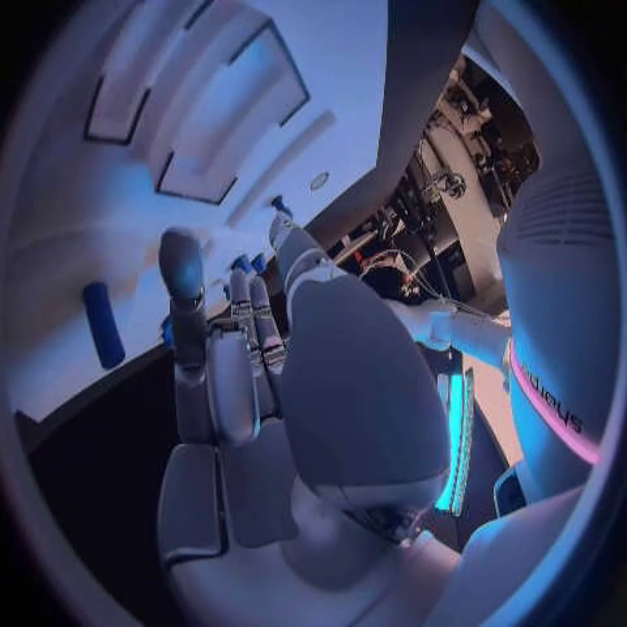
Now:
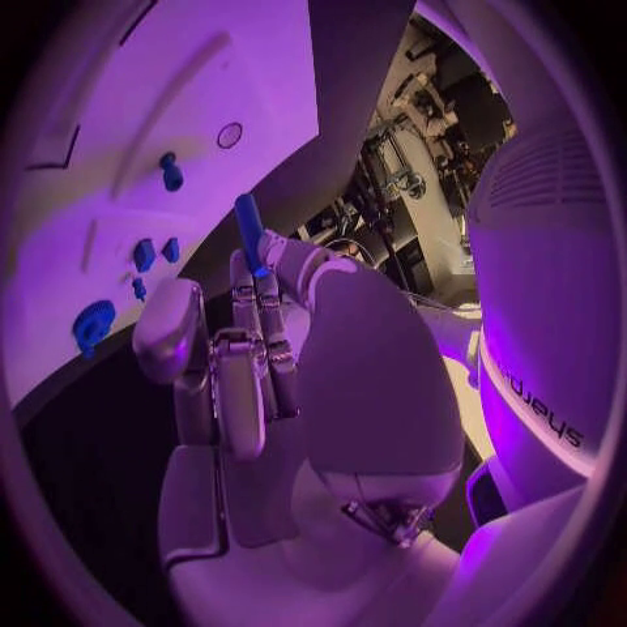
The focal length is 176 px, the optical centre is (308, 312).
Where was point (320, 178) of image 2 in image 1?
[371, 196]
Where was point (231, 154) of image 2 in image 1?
[318, 193]
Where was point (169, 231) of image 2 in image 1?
[259, 249]
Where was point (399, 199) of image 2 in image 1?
[439, 200]
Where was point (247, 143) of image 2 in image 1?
[329, 183]
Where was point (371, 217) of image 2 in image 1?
[415, 226]
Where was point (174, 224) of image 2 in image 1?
[264, 243]
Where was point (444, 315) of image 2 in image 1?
[483, 322]
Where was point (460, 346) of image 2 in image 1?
[497, 354]
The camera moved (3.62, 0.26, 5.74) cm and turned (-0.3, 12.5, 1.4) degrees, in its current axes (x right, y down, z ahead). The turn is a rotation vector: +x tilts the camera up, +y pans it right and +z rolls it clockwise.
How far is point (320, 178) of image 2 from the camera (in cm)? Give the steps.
Match in image 1: (371, 196)
Lens distortion: too large to triangulate
Depth by eye ~ 33.4 cm
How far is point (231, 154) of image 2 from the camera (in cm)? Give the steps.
Match in image 1: (318, 193)
Lens distortion: too large to triangulate
Depth by eye ~ 12.7 cm
